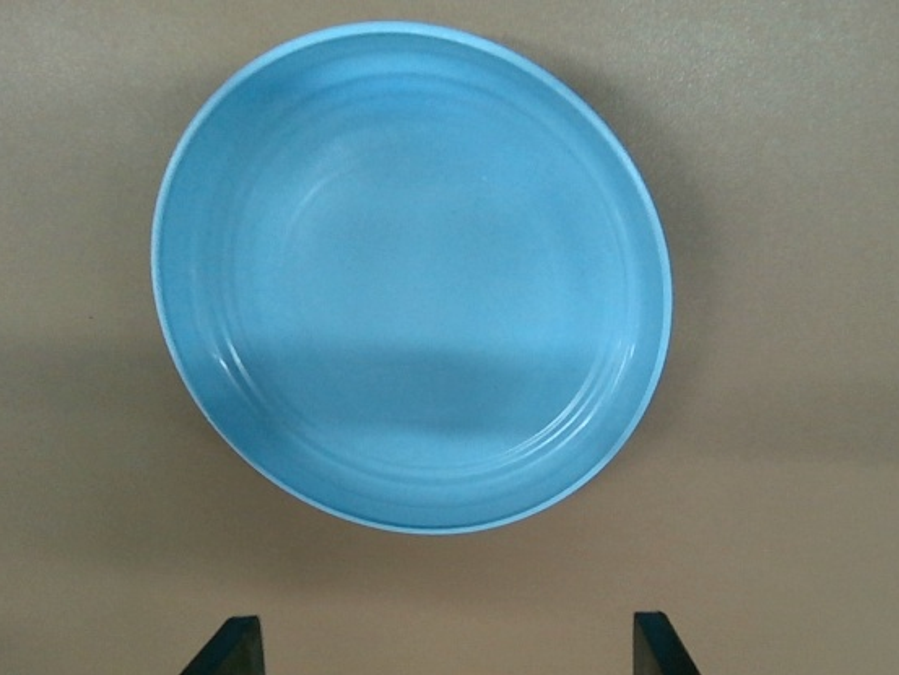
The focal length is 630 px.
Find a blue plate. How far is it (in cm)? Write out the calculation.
Pixel: (415, 275)
Opposite edges: (197, 117), (626, 439)
Size in pixels = √((626 − 197)² + (439 − 117)²) = 536 px
True size ≈ 19.3 cm
Distance from the camera = focal length × true size / size in pixels = 630 × 19.3 / 536 = 22.7 cm
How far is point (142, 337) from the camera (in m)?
0.281
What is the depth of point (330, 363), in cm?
27.0
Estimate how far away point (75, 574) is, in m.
0.350
